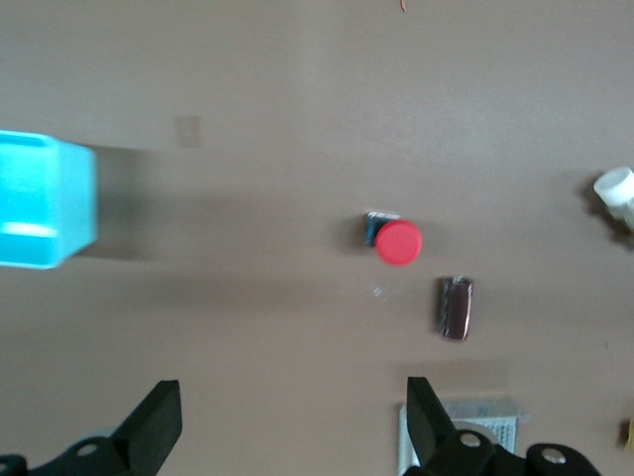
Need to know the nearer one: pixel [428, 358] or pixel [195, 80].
Pixel [195, 80]
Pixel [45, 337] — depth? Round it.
Roughly 40 centimeters
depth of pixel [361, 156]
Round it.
Roughly 37 centimeters
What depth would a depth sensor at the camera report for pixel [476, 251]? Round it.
Roughly 40 centimeters
